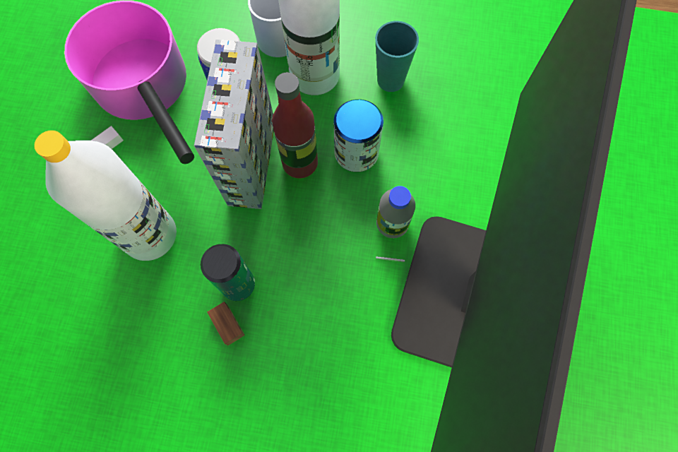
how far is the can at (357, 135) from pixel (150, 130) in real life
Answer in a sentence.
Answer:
distance from pixel (150, 130) to the can at (357, 135) is roughly 37 cm
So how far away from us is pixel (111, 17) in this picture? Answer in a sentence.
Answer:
Pixel (111, 17) sits 92 cm from the camera.
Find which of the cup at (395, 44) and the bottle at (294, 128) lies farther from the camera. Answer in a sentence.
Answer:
Between the bottle at (294, 128) and the cup at (395, 44), the one that lies farther from the camera is the cup.
